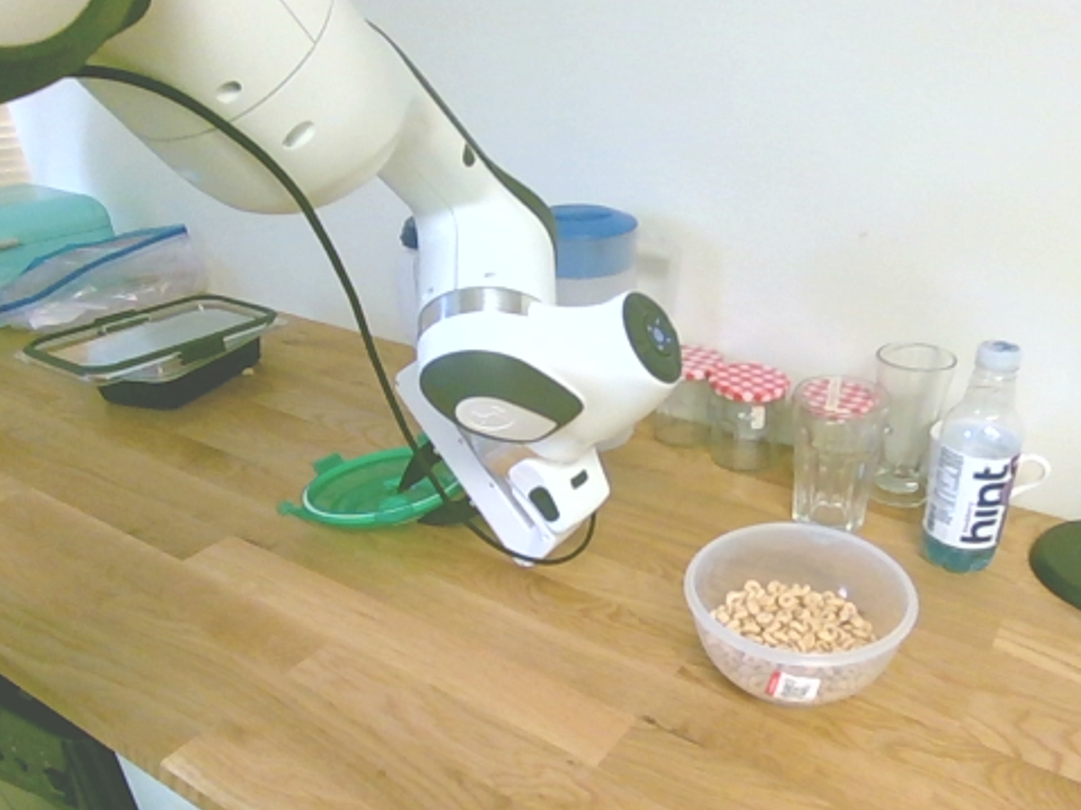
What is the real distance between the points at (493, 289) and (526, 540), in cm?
24.7
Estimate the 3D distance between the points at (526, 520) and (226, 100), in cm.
43.8
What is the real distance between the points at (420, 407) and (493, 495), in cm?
9.7
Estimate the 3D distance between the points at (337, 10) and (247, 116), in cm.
5.8
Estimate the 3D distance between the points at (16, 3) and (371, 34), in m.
0.191
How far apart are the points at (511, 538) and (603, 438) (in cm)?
15.8
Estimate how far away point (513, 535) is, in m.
0.743
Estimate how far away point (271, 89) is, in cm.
33.8
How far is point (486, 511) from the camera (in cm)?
74.8
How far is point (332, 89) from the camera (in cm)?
35.5
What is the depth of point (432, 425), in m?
0.739
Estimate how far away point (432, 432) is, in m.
0.743
